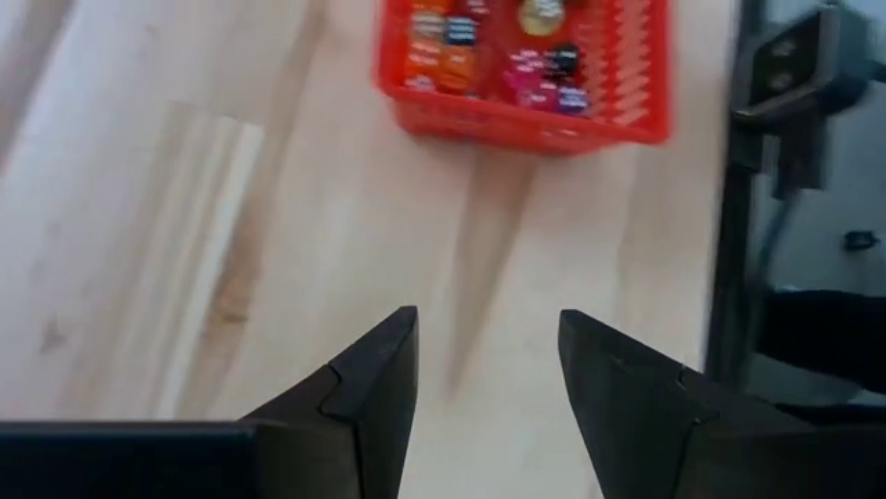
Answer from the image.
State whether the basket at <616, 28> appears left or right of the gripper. right
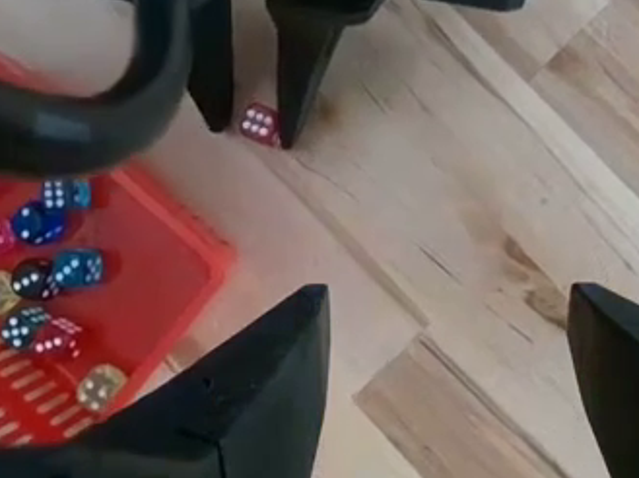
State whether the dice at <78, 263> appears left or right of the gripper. left
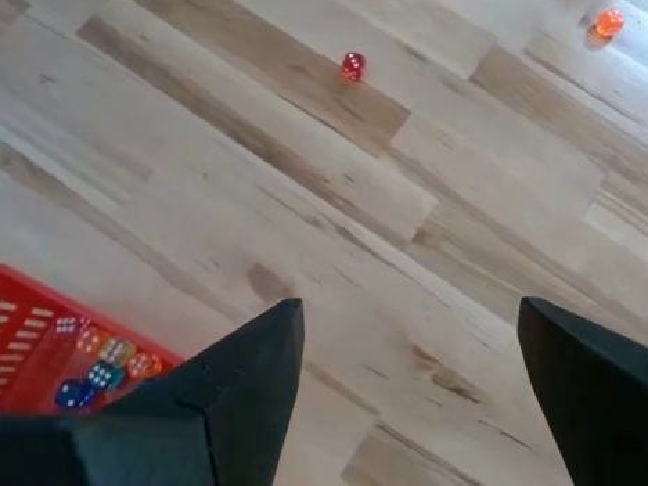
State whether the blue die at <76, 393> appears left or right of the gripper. left
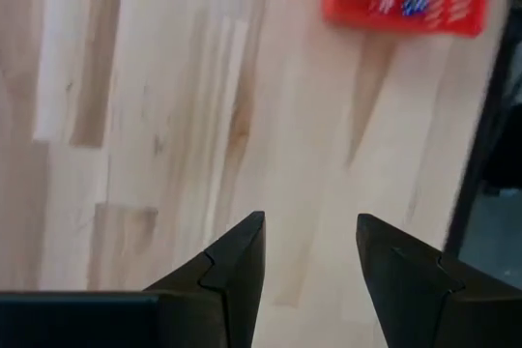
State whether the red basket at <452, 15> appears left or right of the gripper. right
